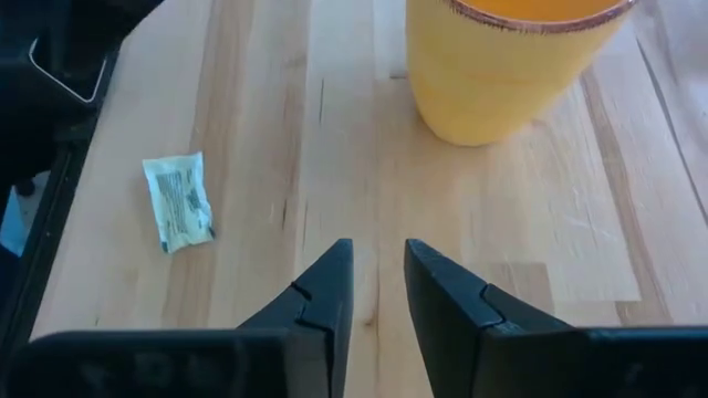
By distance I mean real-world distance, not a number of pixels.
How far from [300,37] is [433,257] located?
0.216 m

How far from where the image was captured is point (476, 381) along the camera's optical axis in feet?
0.206

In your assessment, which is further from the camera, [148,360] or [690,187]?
[690,187]

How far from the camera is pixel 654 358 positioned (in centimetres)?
3.5

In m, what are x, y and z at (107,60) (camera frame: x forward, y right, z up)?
(0.247, -0.169, 0.095)

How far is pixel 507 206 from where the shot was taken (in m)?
0.201

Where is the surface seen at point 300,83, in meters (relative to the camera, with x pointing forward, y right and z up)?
(0.241, -0.034, 0.076)

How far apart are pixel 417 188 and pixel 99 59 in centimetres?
22.5

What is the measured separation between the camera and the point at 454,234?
0.644 ft

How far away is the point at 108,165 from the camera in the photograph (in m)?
0.227

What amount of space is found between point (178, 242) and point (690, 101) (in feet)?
1.030

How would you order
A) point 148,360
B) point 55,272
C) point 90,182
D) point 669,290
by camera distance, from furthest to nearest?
point 90,182
point 55,272
point 669,290
point 148,360

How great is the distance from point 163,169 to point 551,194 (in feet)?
0.745

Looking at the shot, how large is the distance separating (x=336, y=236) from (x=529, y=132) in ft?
0.433

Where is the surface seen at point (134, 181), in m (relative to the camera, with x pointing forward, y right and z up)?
(0.221, -0.134, 0.010)

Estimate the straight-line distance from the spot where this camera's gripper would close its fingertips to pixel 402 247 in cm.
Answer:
8.9

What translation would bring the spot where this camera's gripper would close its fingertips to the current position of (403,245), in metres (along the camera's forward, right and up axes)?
(0.087, 0.018, -0.008)

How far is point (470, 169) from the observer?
21.0cm

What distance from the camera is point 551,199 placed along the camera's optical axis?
0.200 meters

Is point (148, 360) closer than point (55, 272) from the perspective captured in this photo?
Yes

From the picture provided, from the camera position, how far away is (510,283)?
7.29 inches

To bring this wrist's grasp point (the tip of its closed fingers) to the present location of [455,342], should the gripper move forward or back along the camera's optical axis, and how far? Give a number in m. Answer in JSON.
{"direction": "back", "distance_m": 0.038}

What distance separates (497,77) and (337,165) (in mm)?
103

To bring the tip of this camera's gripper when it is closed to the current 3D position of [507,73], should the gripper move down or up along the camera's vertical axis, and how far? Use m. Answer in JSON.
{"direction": "up", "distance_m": 0.066}

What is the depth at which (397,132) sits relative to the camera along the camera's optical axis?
0.222 metres

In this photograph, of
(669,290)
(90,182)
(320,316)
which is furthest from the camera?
(90,182)
